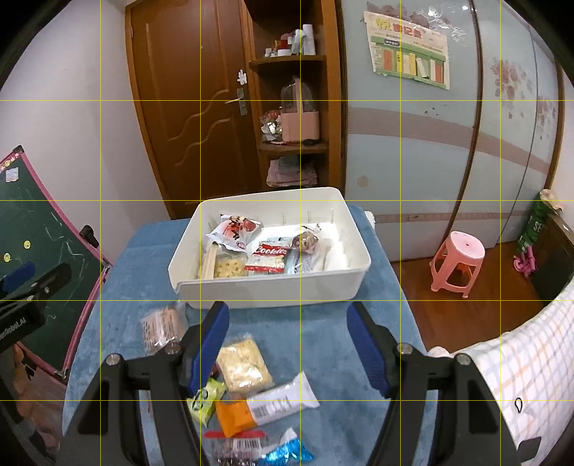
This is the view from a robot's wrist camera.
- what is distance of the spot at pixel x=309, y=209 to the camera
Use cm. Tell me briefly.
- 49.2 cm from the camera.
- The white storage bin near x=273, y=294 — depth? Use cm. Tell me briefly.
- It's about 31.9 cm away.
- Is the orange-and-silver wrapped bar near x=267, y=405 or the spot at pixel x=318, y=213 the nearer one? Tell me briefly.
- I'd say the orange-and-silver wrapped bar near x=267, y=405.
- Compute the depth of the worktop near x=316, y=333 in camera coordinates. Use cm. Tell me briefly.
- Roughly 30.9 cm.
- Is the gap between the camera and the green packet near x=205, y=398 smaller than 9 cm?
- nope
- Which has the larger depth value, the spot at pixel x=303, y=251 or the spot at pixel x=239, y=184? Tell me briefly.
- That would be the spot at pixel x=239, y=184.
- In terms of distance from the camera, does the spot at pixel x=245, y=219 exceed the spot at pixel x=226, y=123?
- nope
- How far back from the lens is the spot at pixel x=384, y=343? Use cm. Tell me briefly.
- Approximately 7.7 cm.
